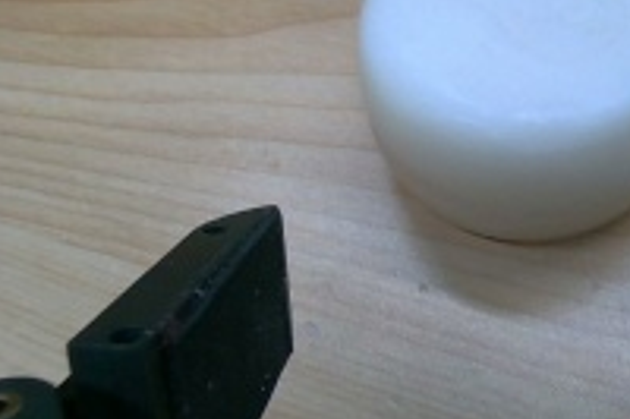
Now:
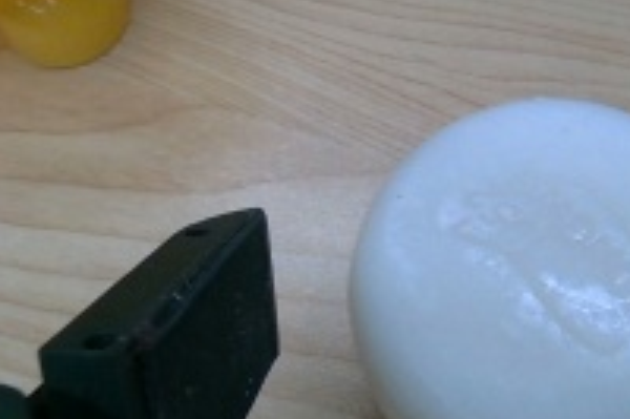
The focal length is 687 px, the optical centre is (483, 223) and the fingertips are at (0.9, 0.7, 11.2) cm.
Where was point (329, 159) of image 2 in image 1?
[342, 5]
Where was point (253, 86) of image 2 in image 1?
out of view
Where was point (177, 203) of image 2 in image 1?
[216, 43]
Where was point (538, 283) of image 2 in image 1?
[514, 16]
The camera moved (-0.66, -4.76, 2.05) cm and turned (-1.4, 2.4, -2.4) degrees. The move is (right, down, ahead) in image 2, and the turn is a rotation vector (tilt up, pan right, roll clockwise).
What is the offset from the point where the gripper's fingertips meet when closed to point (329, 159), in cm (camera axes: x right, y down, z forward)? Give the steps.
In image 1: (342, 5)
Lens distortion: small
Corrected for the turn = (342, 5) rotated by (1.4, -2.4, 2.4) degrees = (320, -22)
Shift in y = -22 - 159 = -181 px
Pixels from centre = -22 - 223 = -245 px
Depth = (focal length * move down - pixels from centre * move ahead) / shift = (687 * (-4.76) - (-245) * 2.05) / (-181) = (-3270.12 - (-502.25)) / (-181) = -2767.87 / (-181) = 15.3 cm
Right of the camera = (x - centre x) * depth / focal length = (329 - 483) * 15.3 / 687 = -3.4 cm
Down from the camera = (y - centre y) * depth / focal length = (159 - 223) * 15.3 / 687 = -1.4 cm
Offset = (right, down, depth) - fingertips = (-3.4, -1.4, 15.3) - (0.9, 0.7, 11.2) = (-4.3, -2.1, 4.1) cm
Between the fingers? no
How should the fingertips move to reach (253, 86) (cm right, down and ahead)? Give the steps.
In image 1: out of view, so can't triangulate
Depth: about 16.3 cm
Right of the camera = (x - centre x) * depth / focal length = (253 - 483) * 16.3 / 687 = -5.5 cm
Down from the camera = (y - centre y) * depth / focal length = (86 - 223) * 16.3 / 687 = -3.3 cm
Offset = (right, down, depth) - fingertips = (-5.5, -3.3, 16.3) - (0.9, 0.7, 11.2) = (-6.4, -4.0, 5.1) cm
Between the fingers? no
